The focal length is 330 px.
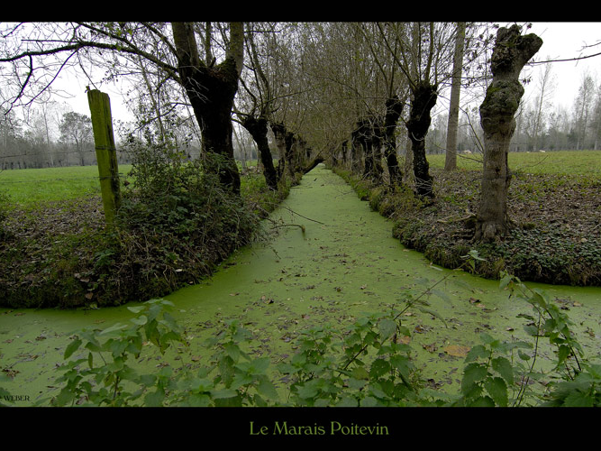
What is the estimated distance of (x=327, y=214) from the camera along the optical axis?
8.67 meters

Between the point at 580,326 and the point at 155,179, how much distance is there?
528cm

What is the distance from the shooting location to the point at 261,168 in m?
12.2

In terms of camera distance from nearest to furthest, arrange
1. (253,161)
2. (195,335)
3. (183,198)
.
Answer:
(195,335)
(183,198)
(253,161)

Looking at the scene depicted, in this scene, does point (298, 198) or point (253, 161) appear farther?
point (253, 161)

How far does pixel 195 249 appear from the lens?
468 cm

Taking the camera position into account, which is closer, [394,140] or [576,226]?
[576,226]

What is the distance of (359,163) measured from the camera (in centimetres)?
1508

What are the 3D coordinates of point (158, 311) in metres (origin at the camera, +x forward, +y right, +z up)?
(1.26, -0.52, -0.32)

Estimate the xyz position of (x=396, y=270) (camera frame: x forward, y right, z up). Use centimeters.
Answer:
(452, 132, -62)

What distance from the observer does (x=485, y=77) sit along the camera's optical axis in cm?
586

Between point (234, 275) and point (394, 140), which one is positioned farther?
point (394, 140)

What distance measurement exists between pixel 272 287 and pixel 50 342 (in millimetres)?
2145

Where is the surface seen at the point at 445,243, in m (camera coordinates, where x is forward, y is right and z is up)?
(4.91, 2.20, -0.27)

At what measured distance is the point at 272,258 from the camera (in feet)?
17.4

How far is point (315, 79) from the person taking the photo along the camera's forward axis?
37.0 ft

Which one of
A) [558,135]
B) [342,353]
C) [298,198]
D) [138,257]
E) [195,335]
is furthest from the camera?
[558,135]

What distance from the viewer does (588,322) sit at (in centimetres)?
294

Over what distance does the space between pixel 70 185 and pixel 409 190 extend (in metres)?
14.4

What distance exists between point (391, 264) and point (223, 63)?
4383mm

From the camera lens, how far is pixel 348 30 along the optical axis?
8.43 metres

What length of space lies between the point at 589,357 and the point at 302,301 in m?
2.52

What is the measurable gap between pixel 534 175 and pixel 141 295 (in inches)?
469
